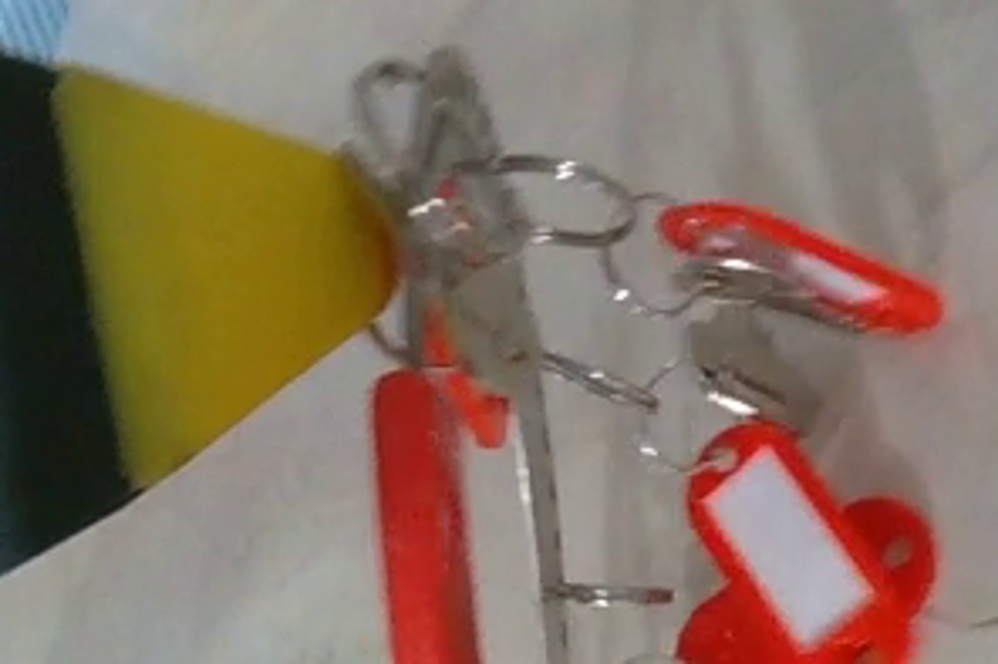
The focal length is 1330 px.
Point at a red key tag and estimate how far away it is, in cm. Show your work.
Location: (827, 581)
Edge pixels: (724, 570), (933, 584)
Span in the image = sqrt((933 - 724)^2 + (584 - 570)^2) = 209 px
True span ≈ 3.2 cm
Depth = focal length * true span / span in the image = 1330 * 3.2 / 209 = 20.4 cm
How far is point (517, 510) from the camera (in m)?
0.275
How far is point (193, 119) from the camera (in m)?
0.110
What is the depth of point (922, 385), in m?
0.208
